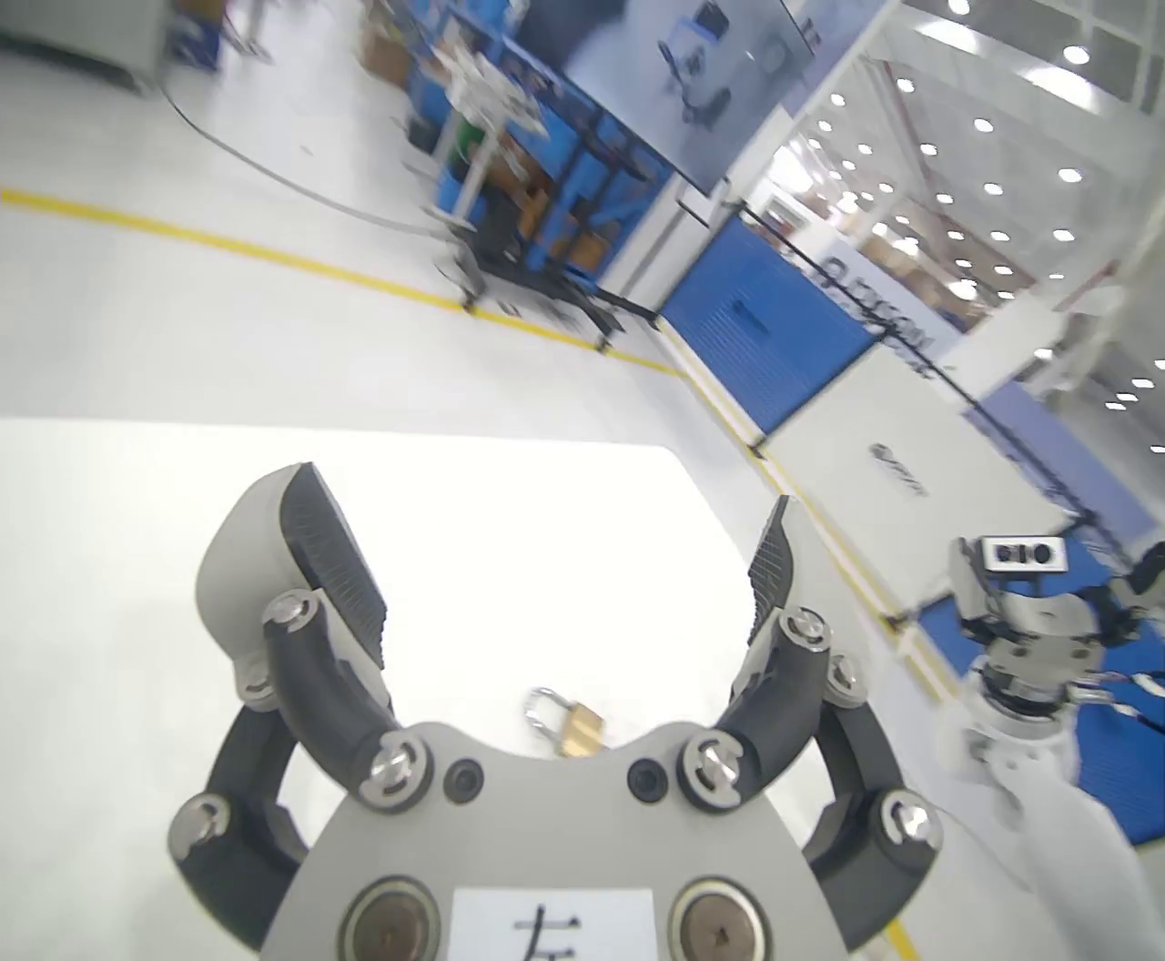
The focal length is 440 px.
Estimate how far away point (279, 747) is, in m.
0.08
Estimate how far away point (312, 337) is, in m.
1.41
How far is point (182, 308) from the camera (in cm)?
117.9
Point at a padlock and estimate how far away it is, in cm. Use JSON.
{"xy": [580, 739], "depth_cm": 36.7}
